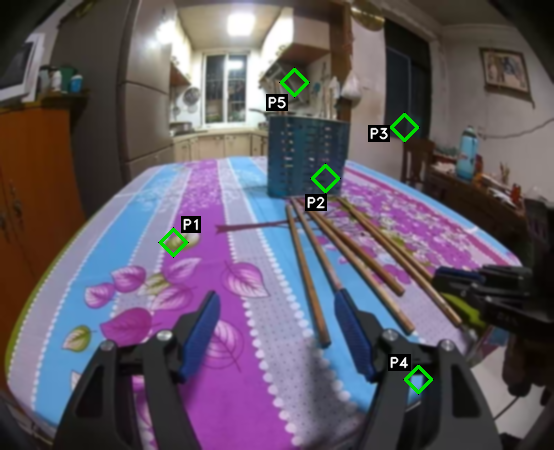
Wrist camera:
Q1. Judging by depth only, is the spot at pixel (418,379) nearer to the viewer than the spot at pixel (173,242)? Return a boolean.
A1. True

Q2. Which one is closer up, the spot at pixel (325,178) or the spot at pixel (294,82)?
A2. The spot at pixel (325,178)

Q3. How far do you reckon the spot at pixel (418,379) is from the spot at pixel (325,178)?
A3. 333 mm

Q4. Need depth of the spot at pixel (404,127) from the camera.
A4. 1640 mm

